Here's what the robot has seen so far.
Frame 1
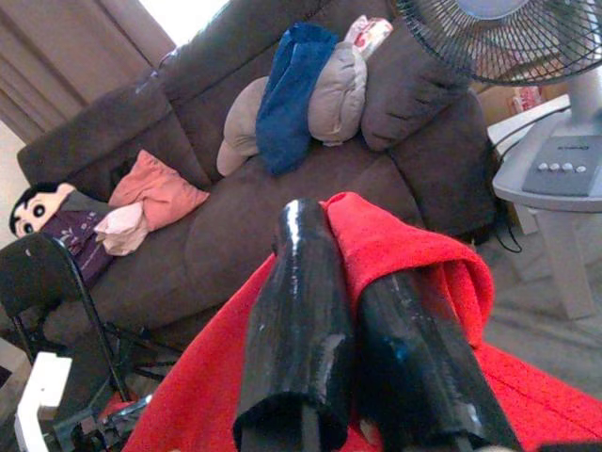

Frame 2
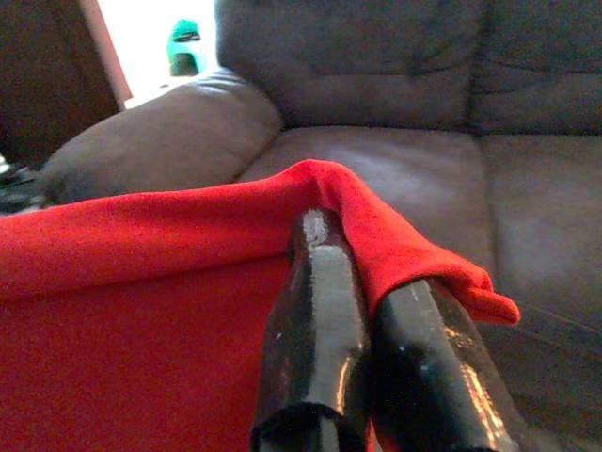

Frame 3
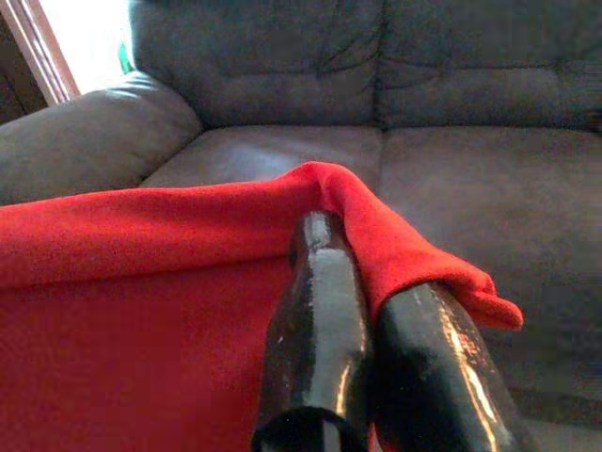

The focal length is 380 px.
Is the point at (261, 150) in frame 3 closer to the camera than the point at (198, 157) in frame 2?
nope

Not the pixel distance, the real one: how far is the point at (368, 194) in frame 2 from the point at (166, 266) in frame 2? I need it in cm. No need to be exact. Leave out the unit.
6

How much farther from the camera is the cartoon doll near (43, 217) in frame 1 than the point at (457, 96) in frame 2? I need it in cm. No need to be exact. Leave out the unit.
59

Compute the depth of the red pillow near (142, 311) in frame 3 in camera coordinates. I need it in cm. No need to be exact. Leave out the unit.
10

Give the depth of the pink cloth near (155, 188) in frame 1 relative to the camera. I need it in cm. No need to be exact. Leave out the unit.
131

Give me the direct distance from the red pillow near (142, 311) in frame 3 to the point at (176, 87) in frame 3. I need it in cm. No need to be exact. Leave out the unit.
94

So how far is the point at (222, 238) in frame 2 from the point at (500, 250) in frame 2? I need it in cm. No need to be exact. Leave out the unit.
51

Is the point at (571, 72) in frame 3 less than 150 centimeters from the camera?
yep

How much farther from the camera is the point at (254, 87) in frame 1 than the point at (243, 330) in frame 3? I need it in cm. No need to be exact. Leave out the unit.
107

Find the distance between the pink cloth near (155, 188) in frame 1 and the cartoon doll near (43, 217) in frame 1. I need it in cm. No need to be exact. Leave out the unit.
48

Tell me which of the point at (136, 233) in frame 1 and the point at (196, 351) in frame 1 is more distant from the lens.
point at (136, 233) in frame 1

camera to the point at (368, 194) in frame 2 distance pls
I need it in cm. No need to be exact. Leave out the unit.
9

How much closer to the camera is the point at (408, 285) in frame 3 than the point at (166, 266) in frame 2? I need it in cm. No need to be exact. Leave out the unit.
4

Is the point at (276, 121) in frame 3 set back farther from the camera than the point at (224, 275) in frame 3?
yep

